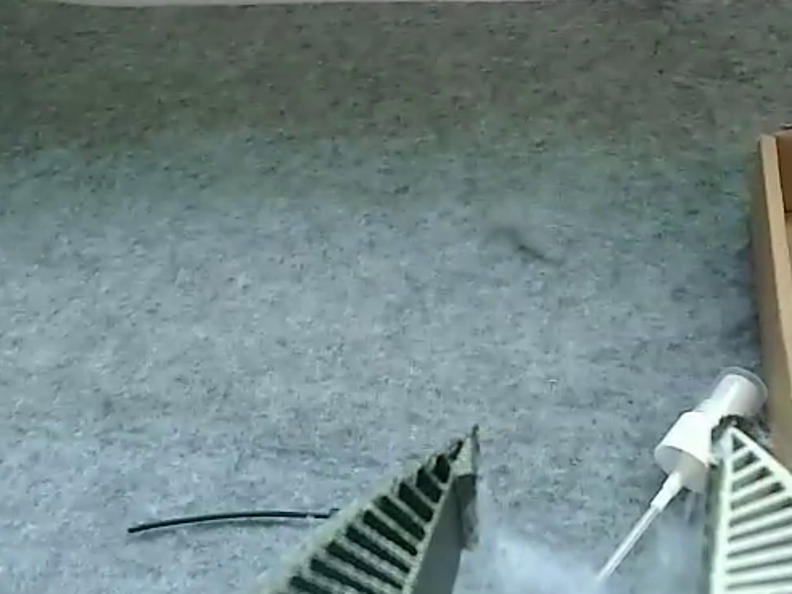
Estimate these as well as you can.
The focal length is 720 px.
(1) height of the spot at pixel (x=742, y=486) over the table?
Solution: 13 cm
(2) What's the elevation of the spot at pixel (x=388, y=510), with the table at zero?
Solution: 13 cm
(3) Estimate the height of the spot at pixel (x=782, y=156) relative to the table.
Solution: 3 cm
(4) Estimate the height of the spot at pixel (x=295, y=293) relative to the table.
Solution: 0 cm
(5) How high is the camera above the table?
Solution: 24 cm
